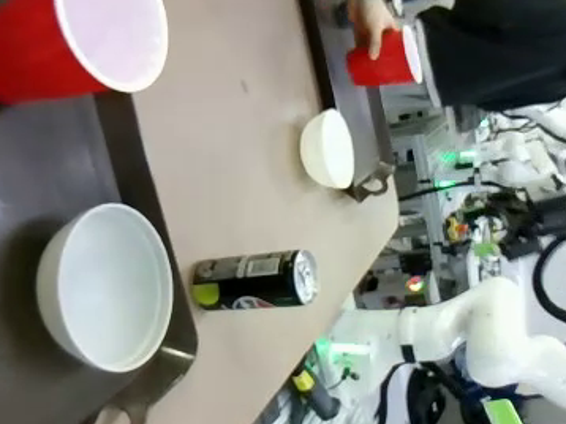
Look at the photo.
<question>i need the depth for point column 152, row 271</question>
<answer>0.423 metres</answer>
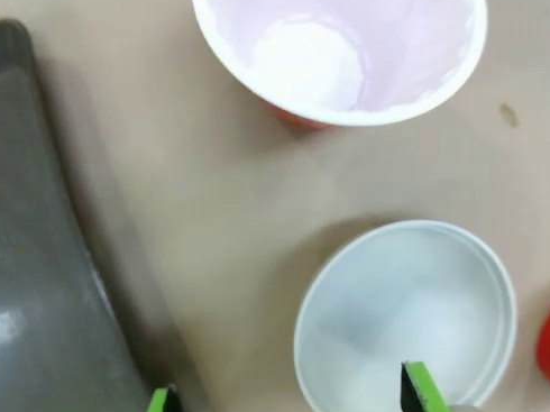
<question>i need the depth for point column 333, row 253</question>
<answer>0.221 metres</answer>
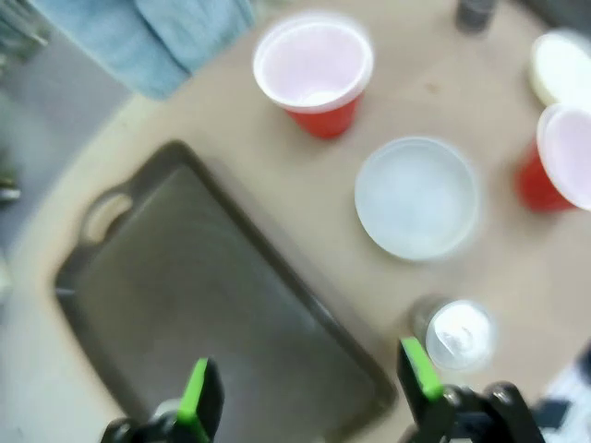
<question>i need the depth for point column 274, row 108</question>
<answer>0.353 metres</answer>
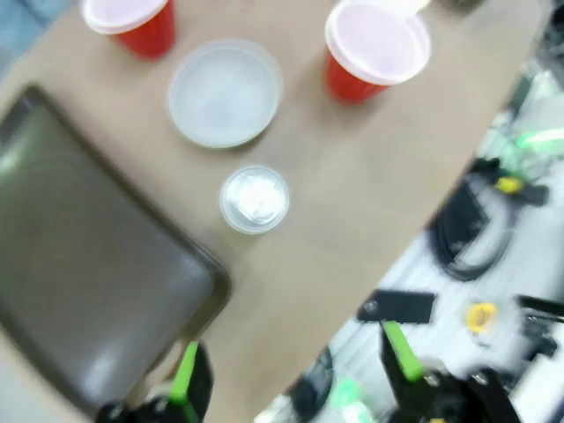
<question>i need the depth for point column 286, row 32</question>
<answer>0.364 metres</answer>
